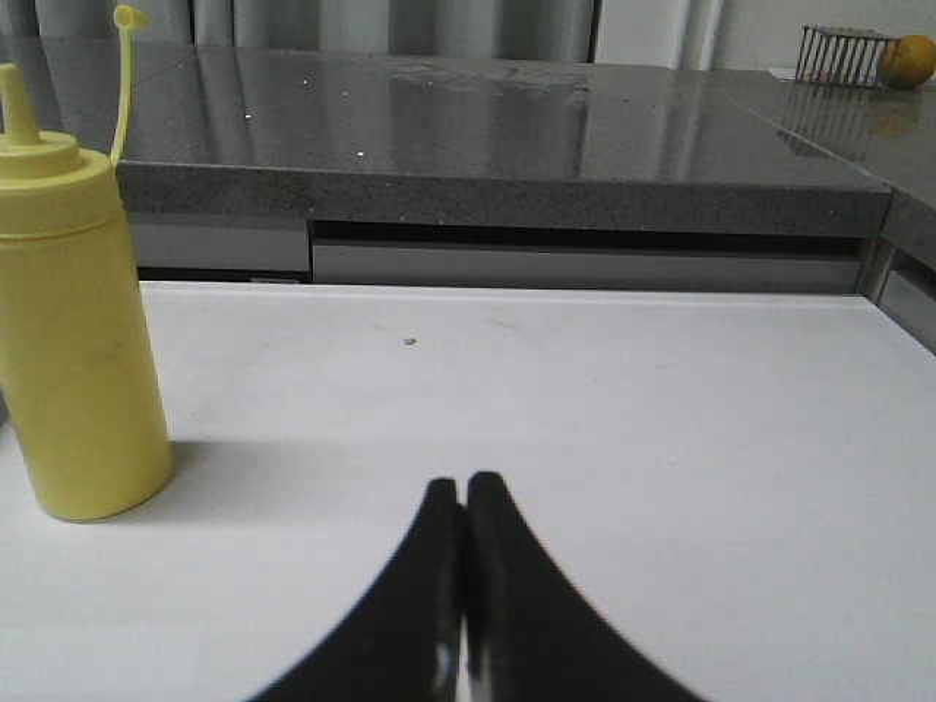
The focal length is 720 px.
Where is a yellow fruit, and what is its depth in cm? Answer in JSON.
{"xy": [908, 59], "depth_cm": 96.1}
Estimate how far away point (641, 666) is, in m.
0.066
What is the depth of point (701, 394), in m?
0.467
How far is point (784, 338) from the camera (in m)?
0.539
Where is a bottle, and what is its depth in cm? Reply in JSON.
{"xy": [79, 386], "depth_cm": 31.1}
